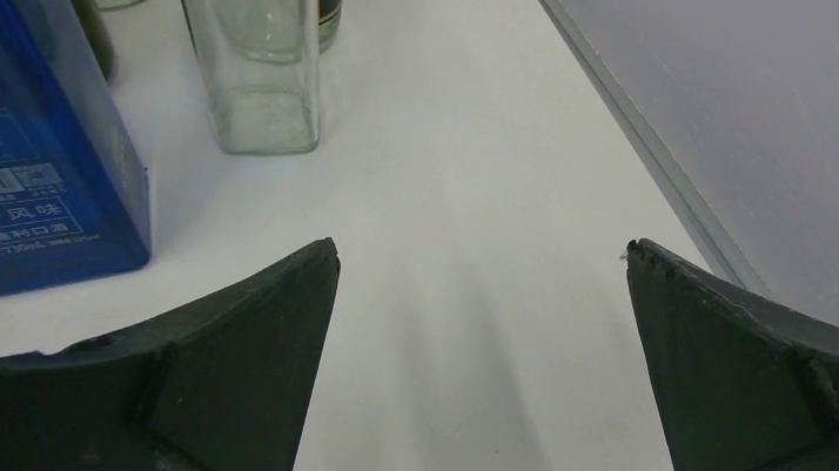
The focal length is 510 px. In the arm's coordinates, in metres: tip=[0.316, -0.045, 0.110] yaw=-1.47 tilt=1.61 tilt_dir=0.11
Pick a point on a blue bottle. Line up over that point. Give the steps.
Blue bottle: at (49, 142)
Spot straight below the gripper: (431, 375)
Offset right in the image ≈ -0.134 m
Offset up in the image ≈ 0.028 m
Image right, in the arm's axes = (cos(yaw), sin(yaw)) = (cos(-1.47), sin(-1.47)) = (0.101, -0.995)
Image up, in the arm's axes = (-sin(yaw), cos(yaw)) = (0.995, 0.101)
Move = offset right * image right + offset up * image up = -0.134 * (0.101, -0.995) + 0.028 * (0.995, 0.101) = (0.014, 0.136) m
New position = tip + move = (0.316, -0.045) + (0.014, 0.136) = (0.330, 0.091) m
Length of the move = sqrt(0.014^2 + 0.136^2) = 0.137 m
Already lined up (within 0.02 m)? 0.137 >= 0.02, so no
